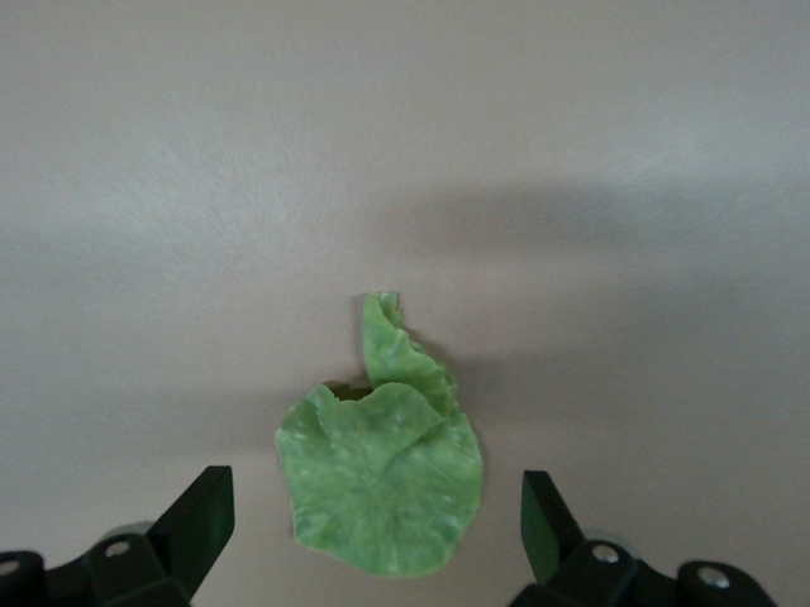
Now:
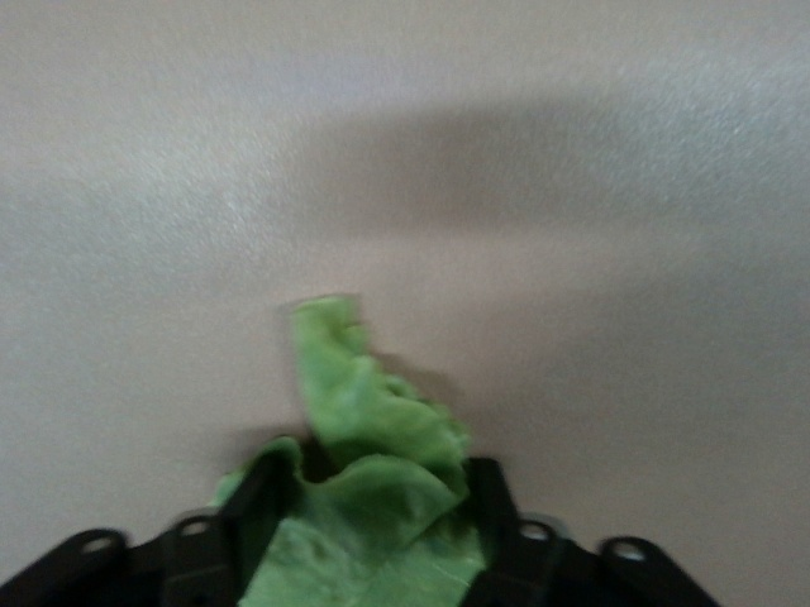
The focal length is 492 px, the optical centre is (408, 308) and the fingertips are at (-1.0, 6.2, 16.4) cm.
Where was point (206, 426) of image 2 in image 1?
[297, 365]
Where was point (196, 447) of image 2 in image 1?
[289, 377]
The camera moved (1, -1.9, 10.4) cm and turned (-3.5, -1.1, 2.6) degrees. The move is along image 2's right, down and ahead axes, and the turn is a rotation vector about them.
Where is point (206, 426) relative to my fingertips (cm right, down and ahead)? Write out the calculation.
In image 1: (297, 365)
Lens distortion: small
With the camera's turn undone = (297, 365) rotated by (3.5, 1.1, -2.6) degrees = (309, 339)
Shift in x = 309 - 206 = 103 px
Pixels from centre = 309 - 408 = -99 px
Depth = (focal length * move right - pixels from centre * move ahead) / shift = (492 * 1 - (-99) * 10.4) / 103 = (492 - (-1029.6)) / 103 = 1521.6 / 103 = 14.8 cm
Right of the camera = (x - centre x) * depth / focal length = (206 - 408) * 14.8 / 492 = -6.1 cm
Down from the camera = (y - centre y) * depth / focal length = (426 - 308) * 14.8 / 492 = 3.5 cm
Offset = (right, down, depth) - fingertips = (-6.1, 3.5, 14.8) - (-1.0, 6.2, 16.4) = (-5.1, -2.7, -1.6) cm
Between the fingers? no
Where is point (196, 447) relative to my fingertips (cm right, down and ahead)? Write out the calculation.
In image 1: (289, 377)
Lens distortion: small
With the camera's turn undone = (289, 377) rotated by (3.5, 1.1, -2.6) degrees = (302, 351)
Shift in x = 302 - 196 = 106 px
Pixels from centre = 302 - 408 = -106 px
Depth = (focal length * move right - pixels from centre * move ahead) / shift = (492 * 1 - (-106) * 10.4) / 106 = (492 - (-1102.4)) / 106 = 1594.4 / 106 = 15.0 cm
Right of the camera = (x - centre x) * depth / focal length = (196 - 408) * 15.0 / 492 = -6.5 cm
Down from the camera = (y - centre y) * depth / focal length = (447 - 308) * 15.0 / 492 = 4.2 cm
Offset = (right, down, depth) - fingertips = (-6.5, 4.2, 15.0) - (-1.0, 6.2, 16.4) = (-5.5, -2.0, -1.4) cm
Between the fingers? no
